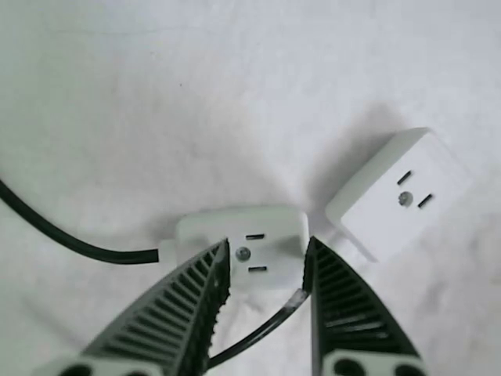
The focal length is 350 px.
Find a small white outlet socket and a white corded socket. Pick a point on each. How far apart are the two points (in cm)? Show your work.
Small white outlet socket: pixel (268, 236), depth ≈ 12.4 cm
White corded socket: pixel (412, 179), depth ≈ 12.5 cm
Difference across the image ≈ 5.4 cm
Depth difference = 12.5 − 12.4 = 0.1 cm
Total distance = √(difference across the image² + depth difference²) = √(5.4² + 0.1²) = 5.4 cm
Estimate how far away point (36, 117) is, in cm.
13.2
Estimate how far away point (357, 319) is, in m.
0.08
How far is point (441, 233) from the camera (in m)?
0.15
